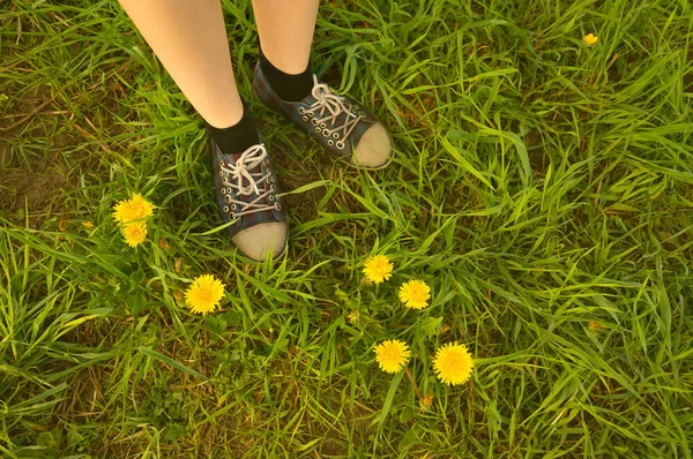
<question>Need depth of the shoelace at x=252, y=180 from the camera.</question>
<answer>87.7 cm.</answer>
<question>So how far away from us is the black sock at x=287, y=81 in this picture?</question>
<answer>87.3 cm.</answer>
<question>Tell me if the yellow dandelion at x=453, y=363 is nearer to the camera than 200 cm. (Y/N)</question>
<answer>Y.</answer>
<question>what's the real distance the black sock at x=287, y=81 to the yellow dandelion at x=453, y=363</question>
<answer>43.8 cm.</answer>
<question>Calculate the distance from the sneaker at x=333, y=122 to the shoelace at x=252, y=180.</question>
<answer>14.7 cm.</answer>
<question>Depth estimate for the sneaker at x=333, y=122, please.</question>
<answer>92.0 cm.</answer>
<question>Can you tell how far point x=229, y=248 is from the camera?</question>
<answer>90.0 cm.</answer>
